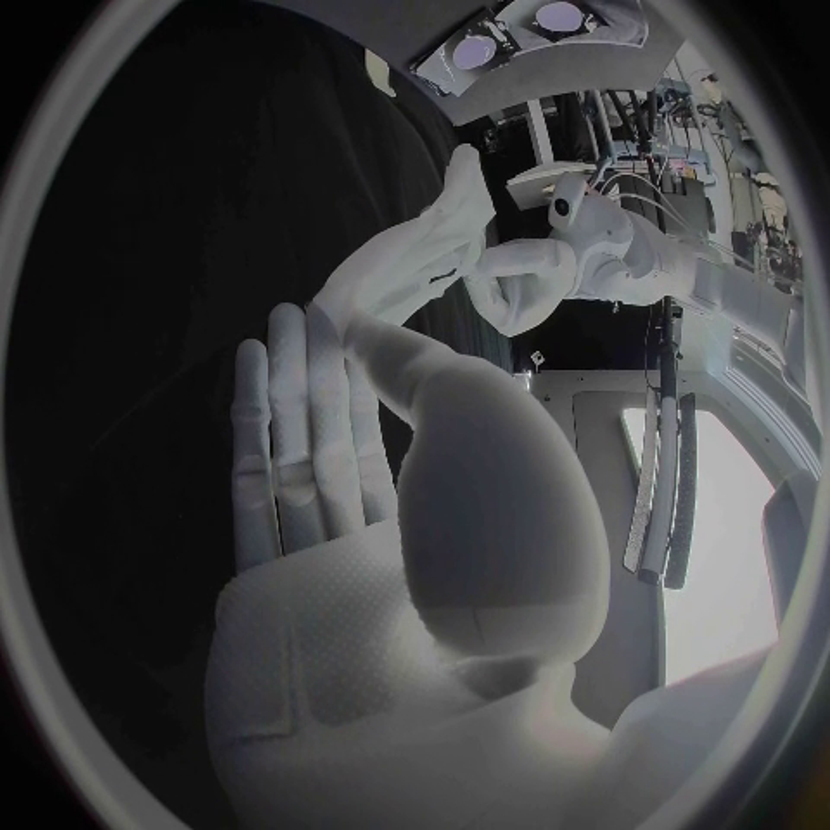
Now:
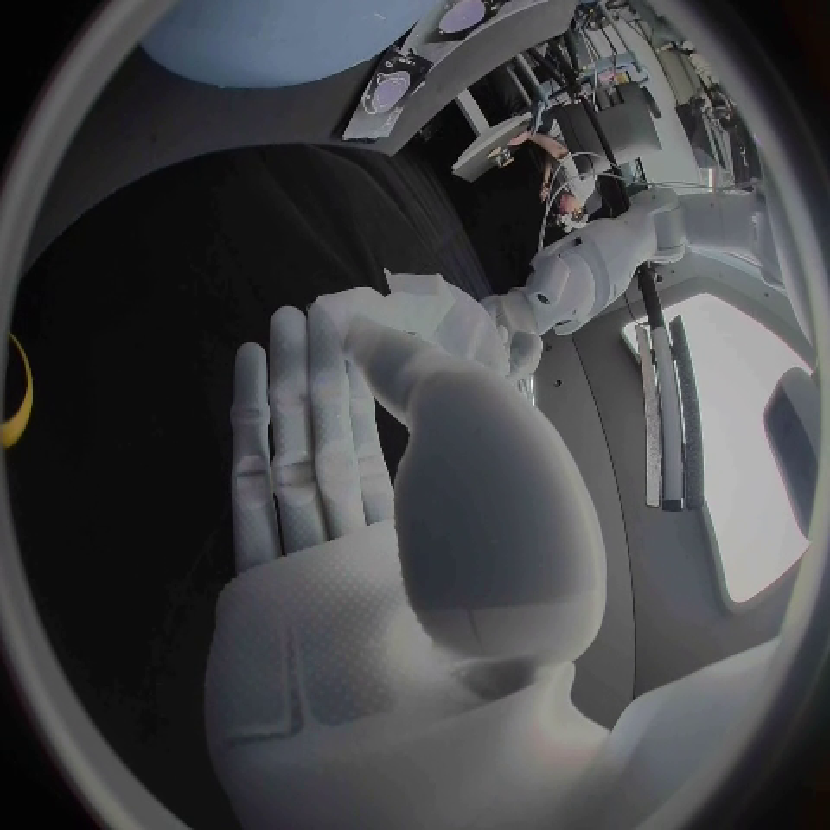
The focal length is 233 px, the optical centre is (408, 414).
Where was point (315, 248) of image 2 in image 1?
[355, 177]
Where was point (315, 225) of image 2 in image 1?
[362, 158]
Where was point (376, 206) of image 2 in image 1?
[424, 178]
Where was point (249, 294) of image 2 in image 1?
[277, 180]
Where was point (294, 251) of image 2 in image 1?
[334, 168]
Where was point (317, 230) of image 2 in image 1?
[362, 163]
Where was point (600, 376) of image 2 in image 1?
[590, 445]
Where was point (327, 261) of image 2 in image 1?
[362, 195]
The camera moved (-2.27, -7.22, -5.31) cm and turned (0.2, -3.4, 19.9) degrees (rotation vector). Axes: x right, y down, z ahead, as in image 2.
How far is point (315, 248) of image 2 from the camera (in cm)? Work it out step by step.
Same point in image 1: (355, 177)
Lens distortion: too large to triangulate
Estimated depth ≈ 61.7 cm
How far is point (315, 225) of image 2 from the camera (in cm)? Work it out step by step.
Same point in image 1: (362, 158)
Lens distortion: too large to triangulate
Estimated depth ≈ 63.0 cm
